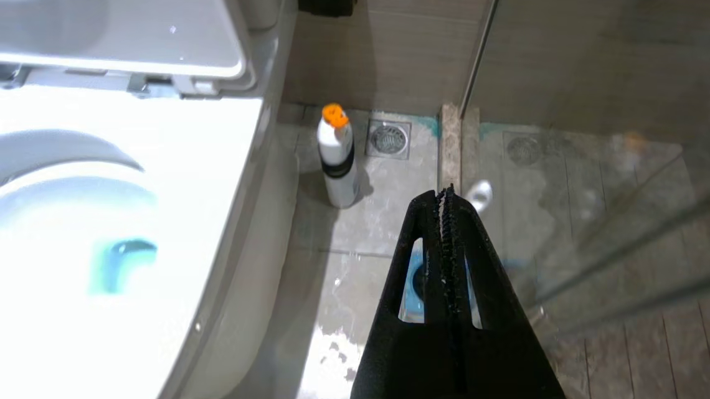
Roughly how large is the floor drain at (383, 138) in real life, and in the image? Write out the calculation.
True span ≈ 9.4 cm
Opposite edges: (368, 137), (408, 141)
Apparent span = √((408 − 368)² + (141 − 137)²) = 40 px
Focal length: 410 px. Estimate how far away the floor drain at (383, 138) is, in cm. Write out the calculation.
Depth = focal length × true span ÷ apparent span = 410 × 9.4 ÷ 40 = 96.3 cm
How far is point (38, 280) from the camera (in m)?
0.512
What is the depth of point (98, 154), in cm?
47.2
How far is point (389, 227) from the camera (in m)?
0.850
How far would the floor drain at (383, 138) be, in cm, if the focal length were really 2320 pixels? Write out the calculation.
Depth = focal length × true span ÷ apparent span = 2320 × 9.4 ÷ 40 = 545.2 cm
